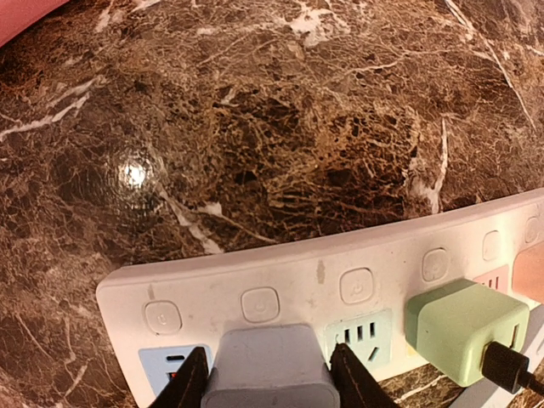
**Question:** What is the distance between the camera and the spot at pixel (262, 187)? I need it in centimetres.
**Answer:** about 14.1 cm

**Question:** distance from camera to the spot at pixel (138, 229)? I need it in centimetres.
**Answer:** about 13.7 cm

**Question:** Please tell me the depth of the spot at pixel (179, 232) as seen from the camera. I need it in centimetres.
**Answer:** about 13.9 cm

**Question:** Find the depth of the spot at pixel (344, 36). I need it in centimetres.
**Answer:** about 13.8 cm

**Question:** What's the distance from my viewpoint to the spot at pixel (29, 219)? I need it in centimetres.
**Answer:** about 13.1 cm

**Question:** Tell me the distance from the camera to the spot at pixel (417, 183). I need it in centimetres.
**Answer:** about 14.7 cm

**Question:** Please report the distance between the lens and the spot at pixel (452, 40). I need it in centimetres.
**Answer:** about 14.3 cm

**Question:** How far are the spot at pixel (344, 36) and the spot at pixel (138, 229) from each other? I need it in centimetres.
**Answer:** about 15.0 cm

